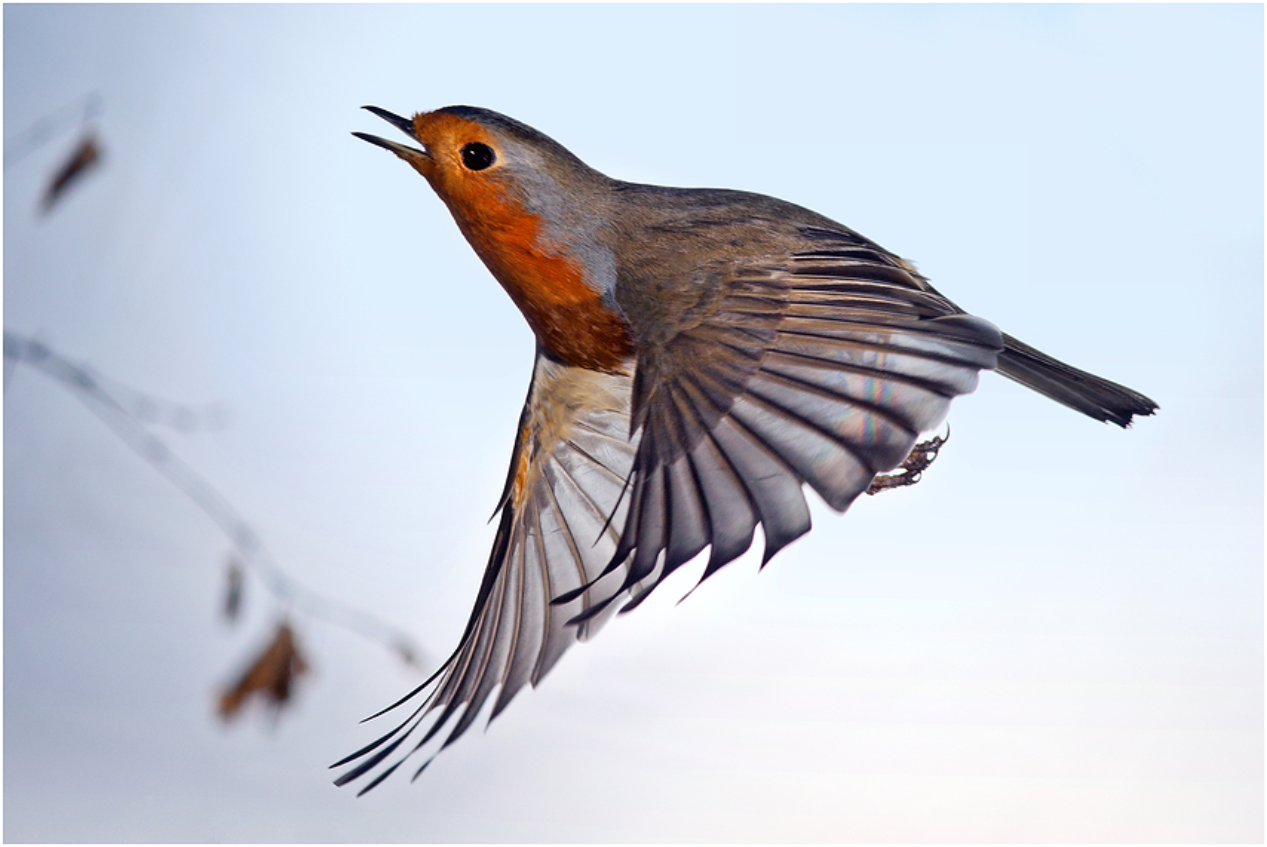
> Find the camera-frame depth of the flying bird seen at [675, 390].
approximately 27.0 centimeters
